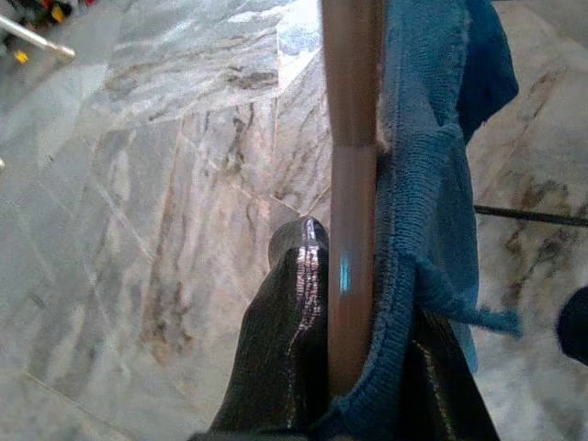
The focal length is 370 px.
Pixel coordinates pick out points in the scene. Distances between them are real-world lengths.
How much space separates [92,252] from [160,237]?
21.3cm

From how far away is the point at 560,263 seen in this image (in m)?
0.69

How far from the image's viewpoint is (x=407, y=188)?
65 mm

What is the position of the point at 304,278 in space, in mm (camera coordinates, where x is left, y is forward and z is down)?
(-2, 63, 10)

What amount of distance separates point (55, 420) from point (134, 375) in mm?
216

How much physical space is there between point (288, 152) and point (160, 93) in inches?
21.24

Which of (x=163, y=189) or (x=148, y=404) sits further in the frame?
(x=163, y=189)

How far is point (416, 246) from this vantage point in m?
0.06

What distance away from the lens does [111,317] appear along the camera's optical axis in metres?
0.92

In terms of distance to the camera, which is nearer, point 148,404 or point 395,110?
point 395,110

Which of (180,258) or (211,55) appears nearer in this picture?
(180,258)

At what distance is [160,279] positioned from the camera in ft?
3.04

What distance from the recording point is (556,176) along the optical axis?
76.3cm

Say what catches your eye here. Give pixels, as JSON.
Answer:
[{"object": "hanger", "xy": [353, 185]}]

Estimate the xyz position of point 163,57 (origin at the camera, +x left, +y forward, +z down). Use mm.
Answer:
(455, 1281, -555)

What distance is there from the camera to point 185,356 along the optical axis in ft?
2.73

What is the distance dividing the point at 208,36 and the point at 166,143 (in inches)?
17.10

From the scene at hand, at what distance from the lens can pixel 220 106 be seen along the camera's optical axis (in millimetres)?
1109
